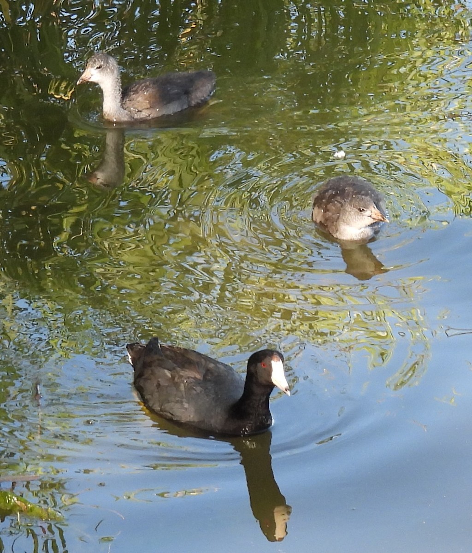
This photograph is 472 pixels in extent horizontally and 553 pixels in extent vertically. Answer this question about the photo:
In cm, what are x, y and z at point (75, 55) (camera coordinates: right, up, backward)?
(-208, 287, -2378)

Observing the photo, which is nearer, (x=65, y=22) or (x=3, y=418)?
(x=3, y=418)

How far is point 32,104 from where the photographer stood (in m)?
21.2

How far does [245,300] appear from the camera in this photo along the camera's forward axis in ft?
47.3

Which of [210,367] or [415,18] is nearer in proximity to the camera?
[210,367]

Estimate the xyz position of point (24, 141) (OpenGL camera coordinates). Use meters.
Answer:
(-2.27, 1.45, -19.66)

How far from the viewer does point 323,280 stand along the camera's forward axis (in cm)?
1516

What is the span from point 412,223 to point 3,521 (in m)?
7.55

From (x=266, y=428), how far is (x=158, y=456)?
959 mm

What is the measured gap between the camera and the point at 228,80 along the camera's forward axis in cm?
2244

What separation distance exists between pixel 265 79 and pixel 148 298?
26.8 feet

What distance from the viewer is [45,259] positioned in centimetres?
1566

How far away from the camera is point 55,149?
765 inches

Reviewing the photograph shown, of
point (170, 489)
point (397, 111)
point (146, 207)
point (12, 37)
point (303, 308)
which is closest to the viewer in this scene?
point (170, 489)

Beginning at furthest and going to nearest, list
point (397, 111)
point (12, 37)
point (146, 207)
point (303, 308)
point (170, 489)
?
1. point (12, 37)
2. point (397, 111)
3. point (146, 207)
4. point (303, 308)
5. point (170, 489)

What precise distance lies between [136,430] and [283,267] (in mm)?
3824

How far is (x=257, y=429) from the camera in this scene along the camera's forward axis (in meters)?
11.9

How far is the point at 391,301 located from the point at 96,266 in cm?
255

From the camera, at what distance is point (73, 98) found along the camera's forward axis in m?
21.9

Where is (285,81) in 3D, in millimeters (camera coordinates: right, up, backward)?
(590, 2346, -22000)

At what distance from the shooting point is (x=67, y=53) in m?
23.8

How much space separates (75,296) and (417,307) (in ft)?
8.88

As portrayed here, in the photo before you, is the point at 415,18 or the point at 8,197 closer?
the point at 8,197
